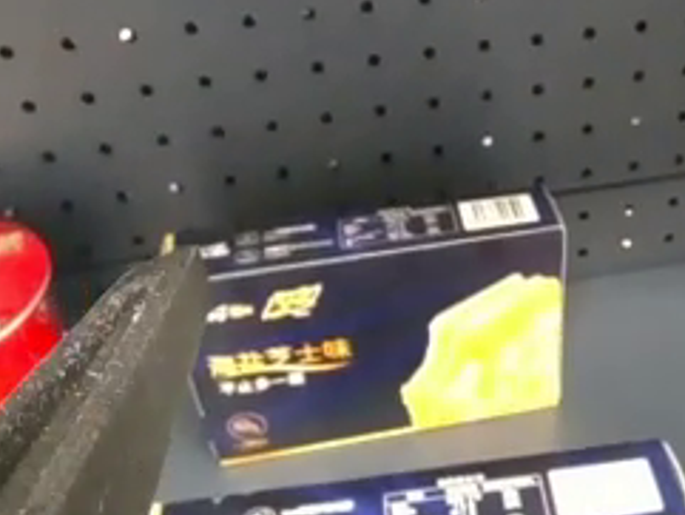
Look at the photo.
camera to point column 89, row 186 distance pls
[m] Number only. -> 0.446
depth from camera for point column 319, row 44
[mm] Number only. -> 418
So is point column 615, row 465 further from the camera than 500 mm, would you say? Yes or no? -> No.
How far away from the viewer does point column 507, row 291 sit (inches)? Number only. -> 15.2
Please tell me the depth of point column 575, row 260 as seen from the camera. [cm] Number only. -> 49.6
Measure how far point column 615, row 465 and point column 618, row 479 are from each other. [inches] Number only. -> 0.2
